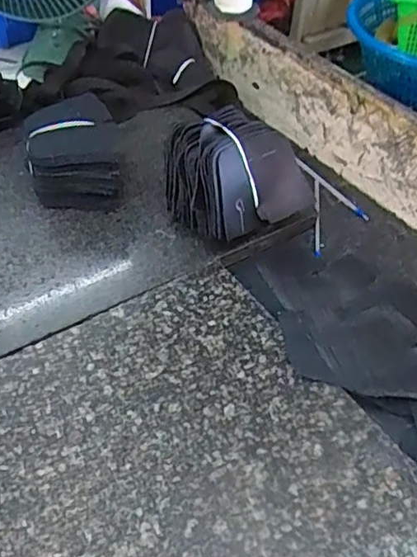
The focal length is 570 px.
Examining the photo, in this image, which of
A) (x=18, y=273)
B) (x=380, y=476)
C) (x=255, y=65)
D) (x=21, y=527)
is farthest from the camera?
(x=255, y=65)

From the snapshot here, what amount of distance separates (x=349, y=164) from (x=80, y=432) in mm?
409

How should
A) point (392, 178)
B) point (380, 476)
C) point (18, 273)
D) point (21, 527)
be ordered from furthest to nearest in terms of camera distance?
point (392, 178)
point (18, 273)
point (380, 476)
point (21, 527)

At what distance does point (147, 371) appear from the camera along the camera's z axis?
41.8 cm

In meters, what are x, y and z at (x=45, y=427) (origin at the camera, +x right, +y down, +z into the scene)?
(-0.111, 0.102, 0.379)

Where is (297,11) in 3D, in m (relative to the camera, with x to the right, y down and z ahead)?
(0.375, -1.126, 2.487)

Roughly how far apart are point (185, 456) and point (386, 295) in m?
0.239

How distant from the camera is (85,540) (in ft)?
1.082

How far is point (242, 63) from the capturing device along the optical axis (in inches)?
28.17

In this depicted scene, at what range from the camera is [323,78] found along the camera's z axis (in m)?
0.614

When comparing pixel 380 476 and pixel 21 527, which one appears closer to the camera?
pixel 21 527

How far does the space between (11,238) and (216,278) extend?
19.2 centimetres

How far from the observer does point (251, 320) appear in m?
0.460

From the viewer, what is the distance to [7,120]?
2.054ft

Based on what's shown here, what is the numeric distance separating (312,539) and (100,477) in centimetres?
13.5

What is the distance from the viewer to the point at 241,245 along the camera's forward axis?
1.717ft

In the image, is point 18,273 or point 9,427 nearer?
point 9,427

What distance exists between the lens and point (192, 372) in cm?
42.0

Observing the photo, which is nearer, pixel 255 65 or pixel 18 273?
pixel 18 273

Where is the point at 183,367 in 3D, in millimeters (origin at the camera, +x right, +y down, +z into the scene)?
(-19, 67, 423)

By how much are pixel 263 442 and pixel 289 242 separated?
22.6cm

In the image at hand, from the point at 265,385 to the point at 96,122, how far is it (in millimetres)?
291

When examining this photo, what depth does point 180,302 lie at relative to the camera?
468mm
